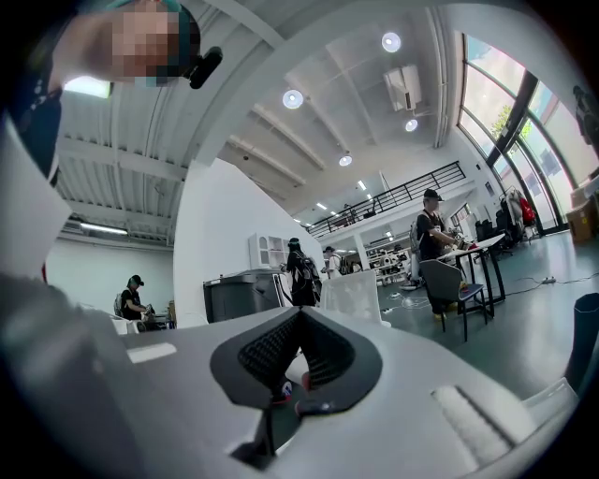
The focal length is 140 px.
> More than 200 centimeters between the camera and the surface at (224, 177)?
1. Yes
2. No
1. Yes
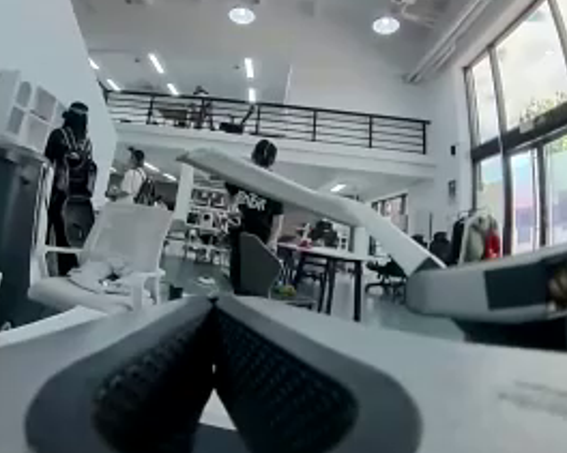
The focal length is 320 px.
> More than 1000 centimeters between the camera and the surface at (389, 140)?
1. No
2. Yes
1. No
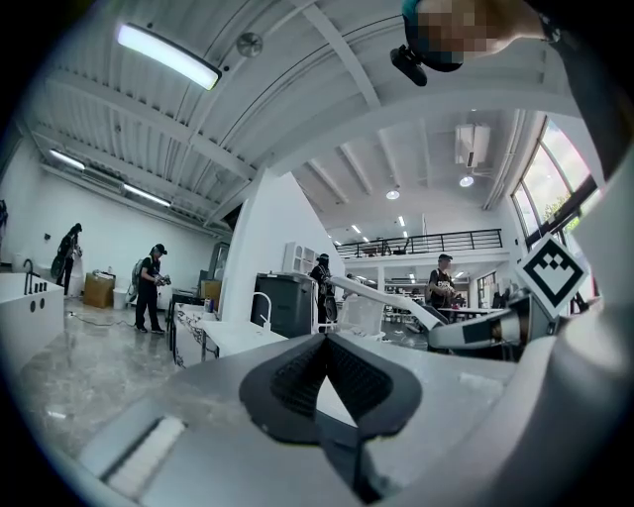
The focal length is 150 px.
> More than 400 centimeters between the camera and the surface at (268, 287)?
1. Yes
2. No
2. No
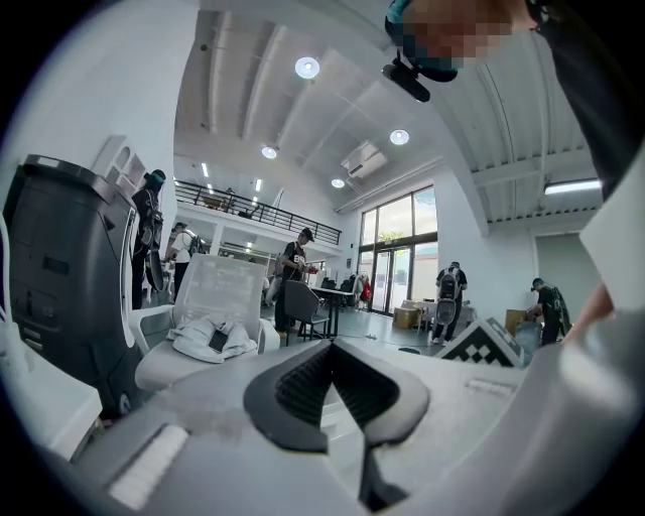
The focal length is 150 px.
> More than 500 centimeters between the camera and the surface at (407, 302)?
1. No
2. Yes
1. No
